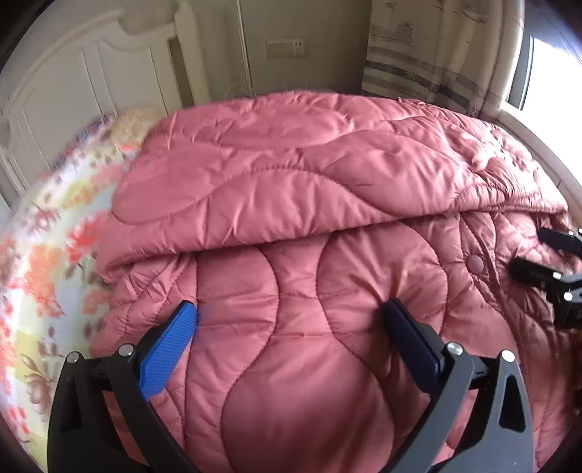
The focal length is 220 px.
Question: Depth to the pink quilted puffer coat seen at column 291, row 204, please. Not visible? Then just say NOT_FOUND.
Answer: Approximately 108 millimetres

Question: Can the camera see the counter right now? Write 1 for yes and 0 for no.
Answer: 0

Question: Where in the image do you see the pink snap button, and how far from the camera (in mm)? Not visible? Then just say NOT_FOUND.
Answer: column 475, row 262, 106 millimetres

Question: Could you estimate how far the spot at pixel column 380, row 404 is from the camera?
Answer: Approximately 72 millimetres

